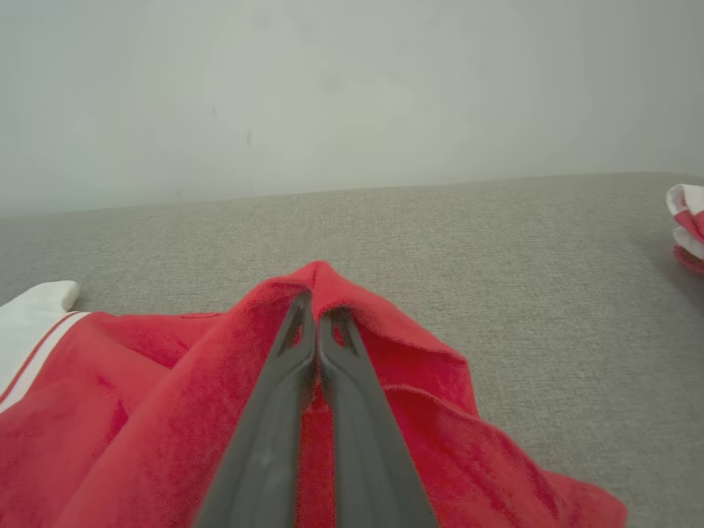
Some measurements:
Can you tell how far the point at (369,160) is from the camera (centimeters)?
45.0cm

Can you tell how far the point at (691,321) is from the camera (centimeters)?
19.2cm

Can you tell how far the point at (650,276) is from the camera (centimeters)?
21.8cm

